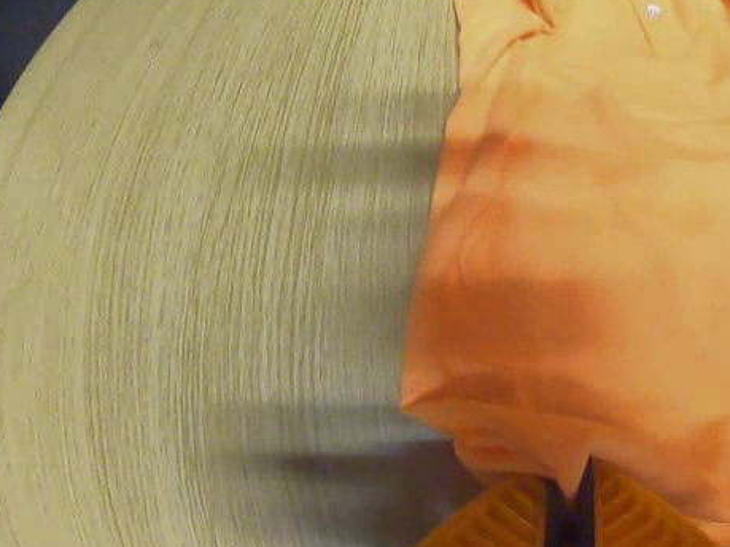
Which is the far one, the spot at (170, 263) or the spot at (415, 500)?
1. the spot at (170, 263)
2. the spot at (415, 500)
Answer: 1
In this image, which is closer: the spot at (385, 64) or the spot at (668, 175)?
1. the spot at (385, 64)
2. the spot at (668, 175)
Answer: 2
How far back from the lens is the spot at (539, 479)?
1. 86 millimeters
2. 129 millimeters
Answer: 2
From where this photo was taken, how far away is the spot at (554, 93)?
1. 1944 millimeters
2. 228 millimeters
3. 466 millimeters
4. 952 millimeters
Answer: 2
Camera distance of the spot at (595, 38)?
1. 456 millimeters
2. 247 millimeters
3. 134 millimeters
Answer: 2
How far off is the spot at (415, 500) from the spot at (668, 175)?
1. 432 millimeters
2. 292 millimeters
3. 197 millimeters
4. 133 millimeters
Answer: 3
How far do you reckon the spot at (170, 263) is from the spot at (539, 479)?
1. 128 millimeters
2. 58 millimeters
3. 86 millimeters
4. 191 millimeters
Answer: 4
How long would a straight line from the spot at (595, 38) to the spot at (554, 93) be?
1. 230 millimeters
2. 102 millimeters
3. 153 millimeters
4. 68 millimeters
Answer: 4
